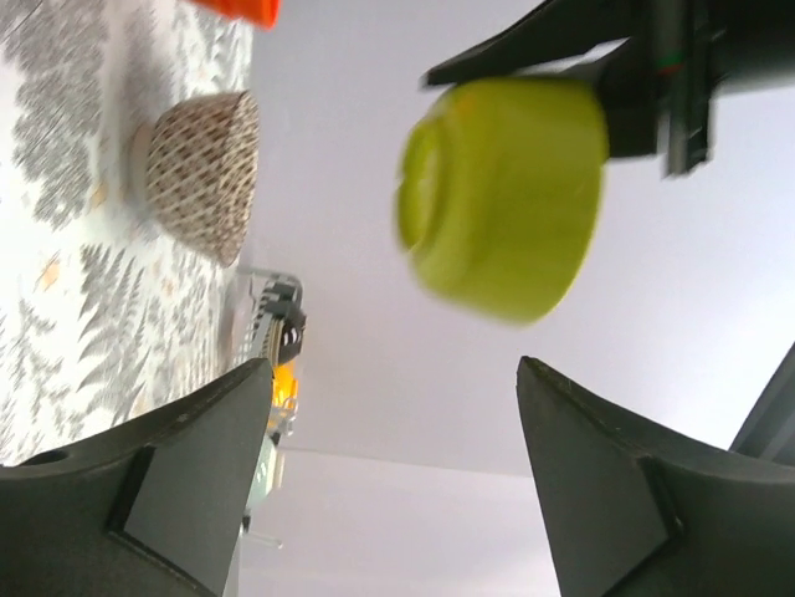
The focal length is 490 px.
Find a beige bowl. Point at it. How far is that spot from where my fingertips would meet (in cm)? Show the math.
Where the fingertips would meet: at (393, 367), depth ≈ 14.9 cm
Beige bowl: at (194, 161), depth ≈ 27.3 cm
Forward = object depth - fingertip depth = 27.3 - 14.9 = 12.4 cm
Right of the fingertips ≈ -11.3 cm
Down from the fingertips ≈ -9.9 cm
Total distance = √(forward² + right² + down²) = √(12.4² + (-11.3)² + (-9.9)²) = 19.5 cm
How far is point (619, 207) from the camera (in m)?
0.70
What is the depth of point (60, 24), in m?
0.21
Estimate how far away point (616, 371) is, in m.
0.85
